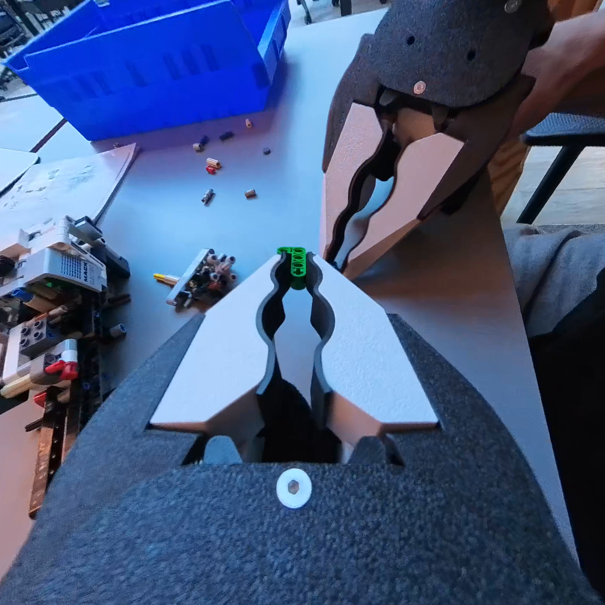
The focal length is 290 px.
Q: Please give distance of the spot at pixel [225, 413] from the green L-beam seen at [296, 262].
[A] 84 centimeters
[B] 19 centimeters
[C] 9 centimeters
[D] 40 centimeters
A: C
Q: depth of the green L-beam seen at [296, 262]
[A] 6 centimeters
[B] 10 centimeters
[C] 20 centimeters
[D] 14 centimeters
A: D
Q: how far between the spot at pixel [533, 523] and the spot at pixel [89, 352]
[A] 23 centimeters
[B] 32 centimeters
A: A
